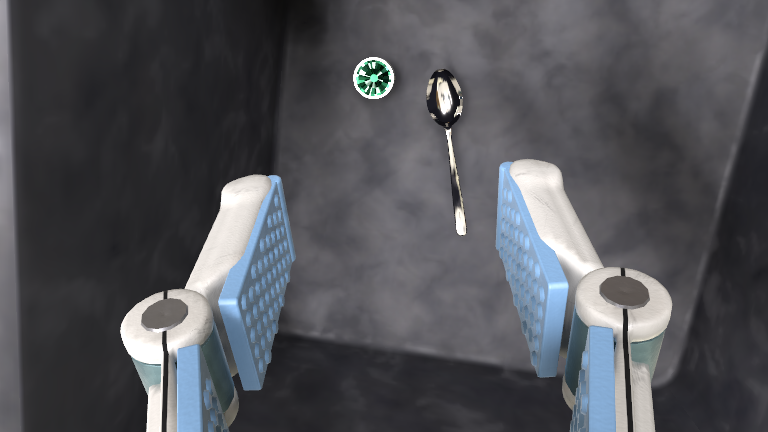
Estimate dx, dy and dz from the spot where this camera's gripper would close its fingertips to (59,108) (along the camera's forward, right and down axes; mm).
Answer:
(96, -127, -47)

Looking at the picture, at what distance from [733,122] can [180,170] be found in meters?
0.415

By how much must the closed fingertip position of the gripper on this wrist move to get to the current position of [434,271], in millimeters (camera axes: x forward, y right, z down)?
(387, 42, 42)

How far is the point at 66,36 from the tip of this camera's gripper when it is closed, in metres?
0.172

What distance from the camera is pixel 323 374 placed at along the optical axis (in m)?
0.495

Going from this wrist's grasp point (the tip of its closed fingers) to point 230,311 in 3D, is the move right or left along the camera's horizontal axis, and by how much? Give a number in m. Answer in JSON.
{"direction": "left", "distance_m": 0.029}

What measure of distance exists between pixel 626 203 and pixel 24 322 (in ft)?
1.418

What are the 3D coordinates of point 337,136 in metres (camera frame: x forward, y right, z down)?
(0.500, -0.039, -0.066)

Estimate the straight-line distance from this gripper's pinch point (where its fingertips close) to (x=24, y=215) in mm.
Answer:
160

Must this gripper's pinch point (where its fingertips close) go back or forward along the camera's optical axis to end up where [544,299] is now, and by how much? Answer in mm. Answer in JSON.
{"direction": "back", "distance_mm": 30}

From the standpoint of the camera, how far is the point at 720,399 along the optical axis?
46.2 centimetres

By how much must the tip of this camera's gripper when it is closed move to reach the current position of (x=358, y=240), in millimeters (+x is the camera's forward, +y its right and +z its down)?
(385, -24, 15)

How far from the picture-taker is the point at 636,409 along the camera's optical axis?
8.9cm

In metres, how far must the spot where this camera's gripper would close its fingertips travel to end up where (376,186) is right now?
0.373

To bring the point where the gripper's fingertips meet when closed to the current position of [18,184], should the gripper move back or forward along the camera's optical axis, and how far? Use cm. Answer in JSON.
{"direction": "forward", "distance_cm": 8.1}

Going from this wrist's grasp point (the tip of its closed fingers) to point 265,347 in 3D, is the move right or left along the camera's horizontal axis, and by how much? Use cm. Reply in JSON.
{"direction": "left", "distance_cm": 2.6}

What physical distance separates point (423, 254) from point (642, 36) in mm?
244

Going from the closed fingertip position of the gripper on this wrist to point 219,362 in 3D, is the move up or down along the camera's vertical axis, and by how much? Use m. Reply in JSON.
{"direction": "down", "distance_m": 0.020}

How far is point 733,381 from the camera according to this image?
44.9 centimetres

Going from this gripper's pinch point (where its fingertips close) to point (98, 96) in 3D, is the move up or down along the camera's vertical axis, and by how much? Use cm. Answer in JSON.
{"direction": "up", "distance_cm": 5.7}
